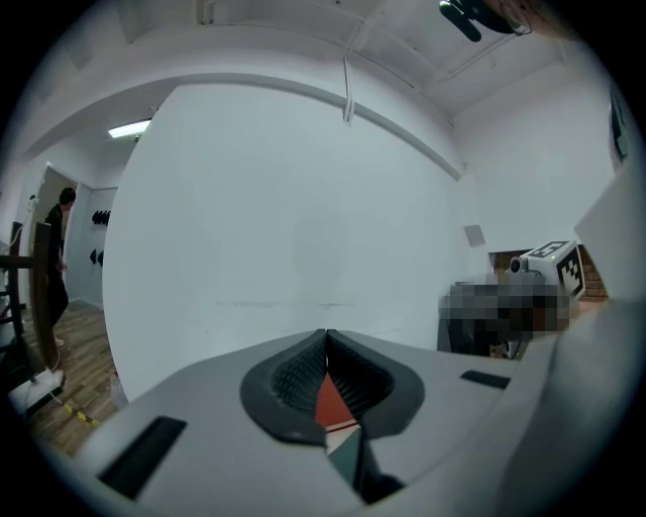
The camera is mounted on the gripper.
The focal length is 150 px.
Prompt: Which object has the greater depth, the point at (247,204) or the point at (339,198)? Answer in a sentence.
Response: The point at (339,198), it's more distant.

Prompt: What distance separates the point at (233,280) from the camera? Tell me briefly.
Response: Approximately 46.4 cm.

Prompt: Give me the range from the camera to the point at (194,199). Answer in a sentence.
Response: It's roughly 42.1 cm from the lens.

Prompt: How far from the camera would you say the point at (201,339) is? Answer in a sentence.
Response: It's about 40.9 cm away.

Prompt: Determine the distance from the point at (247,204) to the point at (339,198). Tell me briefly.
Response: Best guess: 36.1 cm.

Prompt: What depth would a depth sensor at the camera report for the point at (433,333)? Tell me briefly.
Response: Somewhere near 80.7 cm.

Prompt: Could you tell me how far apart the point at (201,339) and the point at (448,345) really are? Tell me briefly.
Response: Straight line: 132.4 cm.

